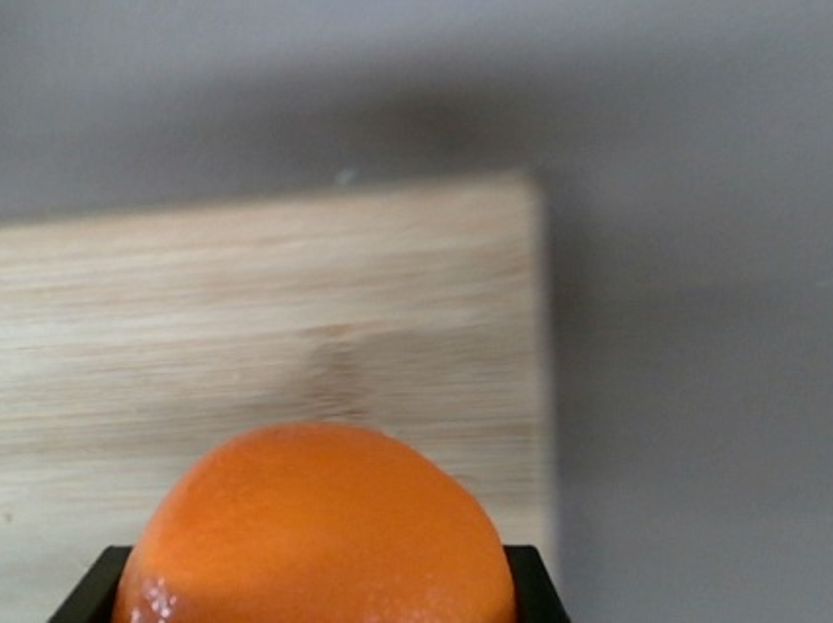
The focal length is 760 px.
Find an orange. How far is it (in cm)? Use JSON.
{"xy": [315, 590], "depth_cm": 10.8}
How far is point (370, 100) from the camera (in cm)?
19.7
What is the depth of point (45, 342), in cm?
21.2
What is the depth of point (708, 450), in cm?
22.6
